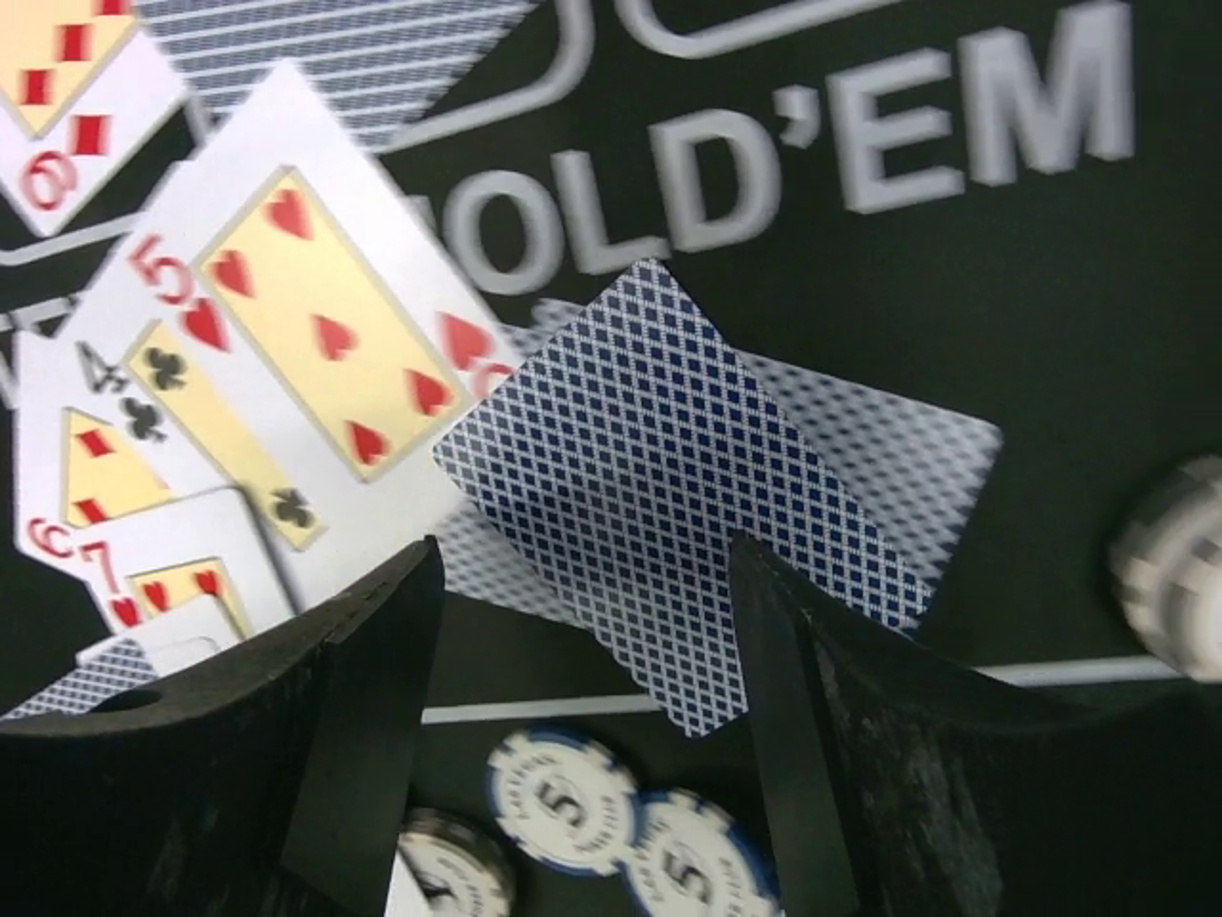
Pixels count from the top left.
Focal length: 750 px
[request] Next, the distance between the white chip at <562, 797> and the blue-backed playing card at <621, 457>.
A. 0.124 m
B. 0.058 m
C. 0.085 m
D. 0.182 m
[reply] C
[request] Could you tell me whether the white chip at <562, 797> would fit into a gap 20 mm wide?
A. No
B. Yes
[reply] A
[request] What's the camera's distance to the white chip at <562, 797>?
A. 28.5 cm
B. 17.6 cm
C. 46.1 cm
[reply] B
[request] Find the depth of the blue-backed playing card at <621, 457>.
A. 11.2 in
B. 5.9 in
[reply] B
